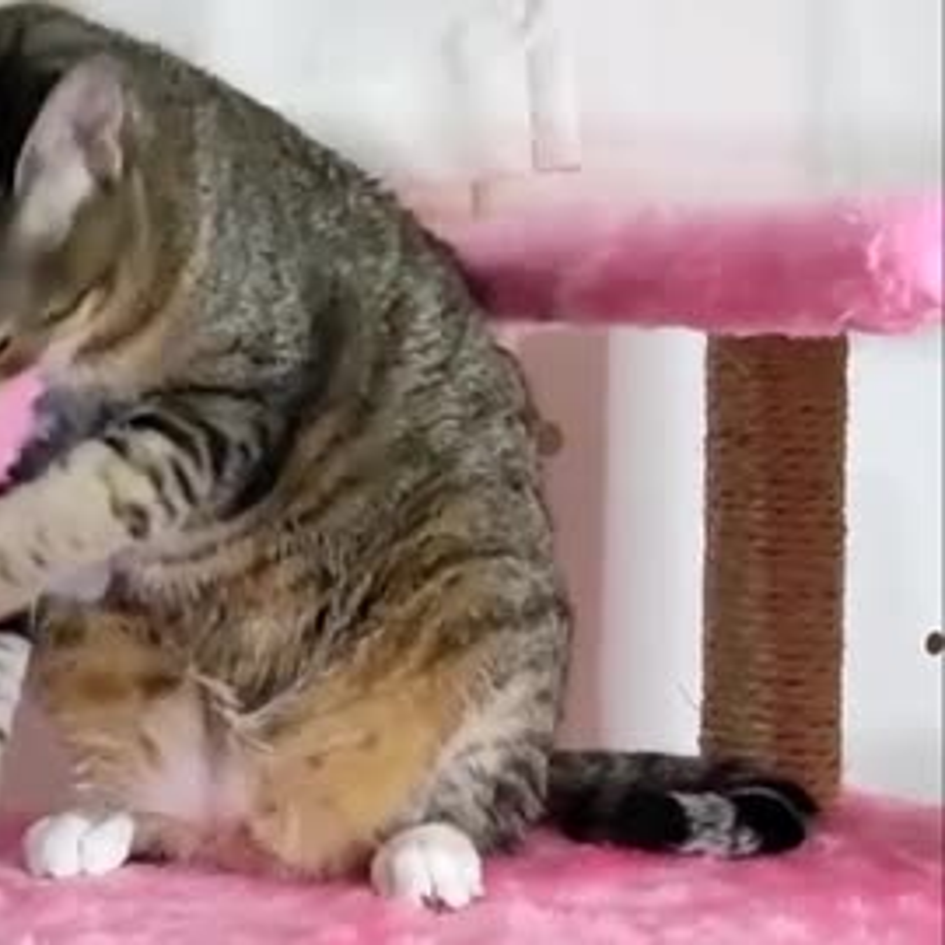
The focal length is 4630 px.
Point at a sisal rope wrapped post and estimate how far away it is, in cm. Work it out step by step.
Location: (775, 554)
Edge pixels: (775, 337), (782, 771)
Size in pixels = √((782 - 775)² + (771 - 337)²) = 434 px
Actual size ≈ 19.4 cm
Depth = focal length · actual size / size in pixels = 4630 · 19.4 / 434 = 207.0 cm
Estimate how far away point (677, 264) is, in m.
1.91
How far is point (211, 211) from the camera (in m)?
1.89
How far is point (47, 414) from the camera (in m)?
1.87
